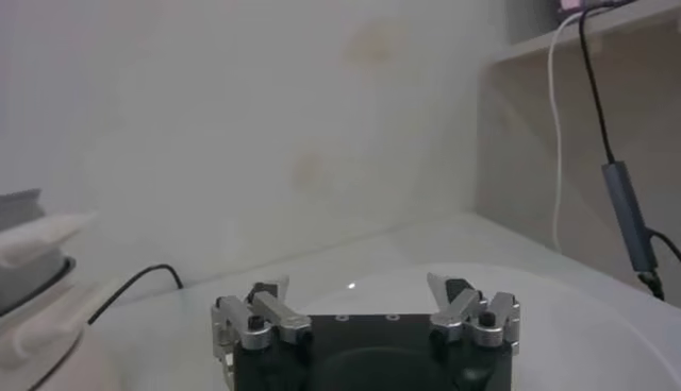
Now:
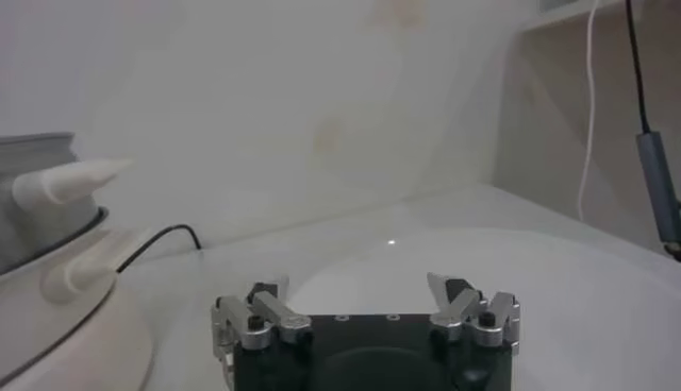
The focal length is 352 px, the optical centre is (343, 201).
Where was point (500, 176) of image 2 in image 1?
[481, 203]
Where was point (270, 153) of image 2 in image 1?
[250, 189]
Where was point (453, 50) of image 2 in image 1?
[427, 83]
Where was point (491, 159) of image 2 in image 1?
[471, 187]
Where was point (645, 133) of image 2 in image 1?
[610, 163]
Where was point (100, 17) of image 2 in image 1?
[79, 64]
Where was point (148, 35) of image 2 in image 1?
[126, 80]
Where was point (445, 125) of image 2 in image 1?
[423, 156]
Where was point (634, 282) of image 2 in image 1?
[602, 319]
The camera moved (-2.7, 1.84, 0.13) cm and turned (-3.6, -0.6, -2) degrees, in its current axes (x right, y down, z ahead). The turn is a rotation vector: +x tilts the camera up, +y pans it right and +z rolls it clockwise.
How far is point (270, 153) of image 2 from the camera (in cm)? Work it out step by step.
Same point in image 1: (250, 189)
Lens distortion: small
Without the rotation = (250, 189) rotated by (3.6, 0.6, 2) degrees = (254, 164)
Shift in x = 254 − 270 = -16 px
Pixels from centre = 254 − 343 = -89 px
Depth = (focal length × move right − pixels from centre × move ahead) / shift = (352 × (-2.7) − (-89) × 0.13) / (-16) = (-950.4 − (-11.57)) / (-16) = -938.83 / (-16) = 58.7 cm
